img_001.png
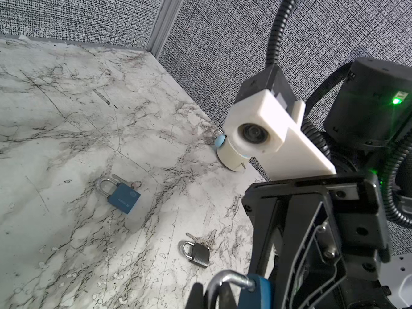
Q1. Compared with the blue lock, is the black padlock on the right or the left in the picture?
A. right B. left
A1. A. right

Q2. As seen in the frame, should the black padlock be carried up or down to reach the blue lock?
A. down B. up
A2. B. up

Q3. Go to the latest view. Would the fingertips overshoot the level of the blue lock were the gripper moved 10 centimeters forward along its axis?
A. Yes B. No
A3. B. No

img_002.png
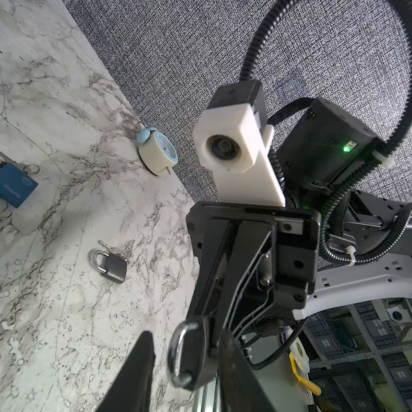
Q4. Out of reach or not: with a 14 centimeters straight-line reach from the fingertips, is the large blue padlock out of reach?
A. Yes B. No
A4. A. Yes

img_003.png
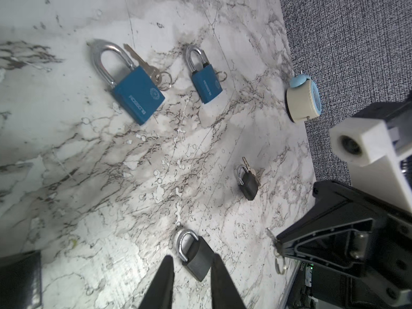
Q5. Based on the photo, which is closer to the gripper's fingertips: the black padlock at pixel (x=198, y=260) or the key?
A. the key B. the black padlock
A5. B. the black padlock

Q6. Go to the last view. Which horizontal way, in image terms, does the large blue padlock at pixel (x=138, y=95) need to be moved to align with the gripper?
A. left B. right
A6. B. right

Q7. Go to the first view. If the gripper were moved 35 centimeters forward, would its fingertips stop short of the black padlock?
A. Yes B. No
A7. B. No

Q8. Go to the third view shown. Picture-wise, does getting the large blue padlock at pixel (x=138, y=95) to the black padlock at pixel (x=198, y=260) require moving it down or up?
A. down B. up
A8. A. down

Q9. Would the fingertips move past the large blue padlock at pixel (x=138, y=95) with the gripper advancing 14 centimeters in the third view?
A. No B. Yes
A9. B. Yes

